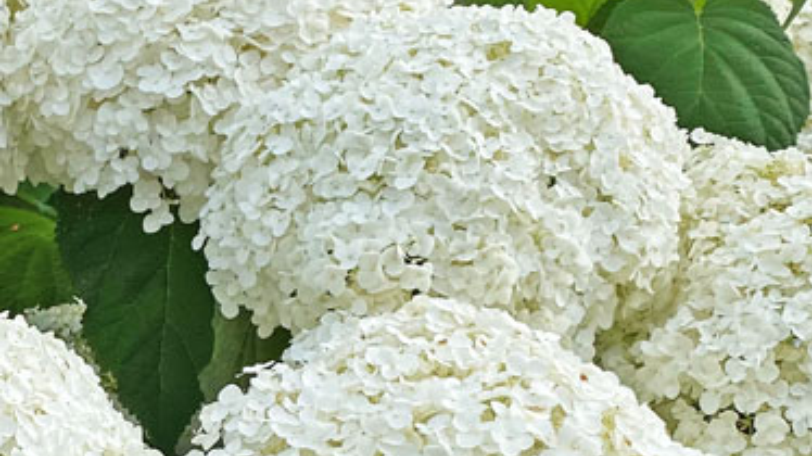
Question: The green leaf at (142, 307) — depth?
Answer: 990 mm

